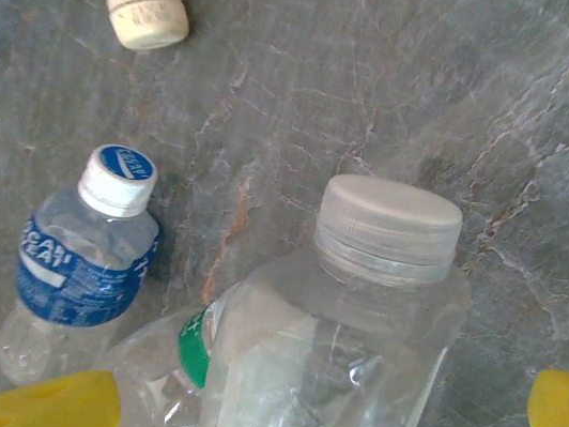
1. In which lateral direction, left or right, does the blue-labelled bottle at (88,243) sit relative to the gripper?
Left
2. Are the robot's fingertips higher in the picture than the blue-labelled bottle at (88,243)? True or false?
False
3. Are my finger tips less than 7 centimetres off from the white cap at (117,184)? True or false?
False
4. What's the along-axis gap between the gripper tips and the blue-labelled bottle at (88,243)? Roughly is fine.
11 centimetres
